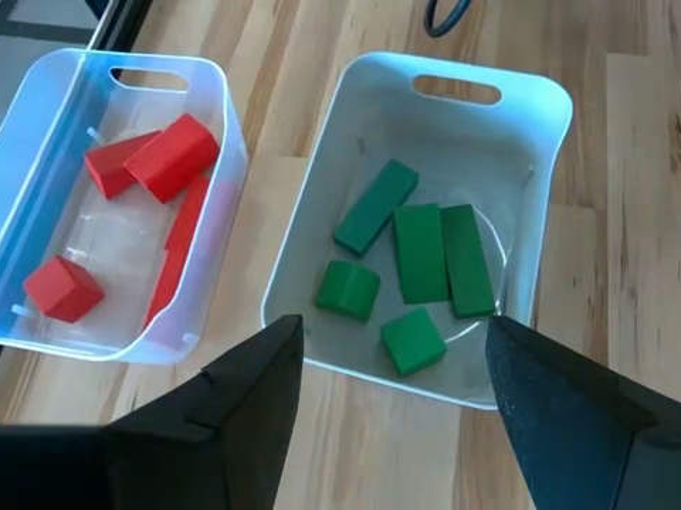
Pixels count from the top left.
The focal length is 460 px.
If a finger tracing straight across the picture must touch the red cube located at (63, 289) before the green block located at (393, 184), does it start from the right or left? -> Left
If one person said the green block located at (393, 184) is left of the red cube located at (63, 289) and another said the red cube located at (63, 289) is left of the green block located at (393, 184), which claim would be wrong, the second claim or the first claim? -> The first claim
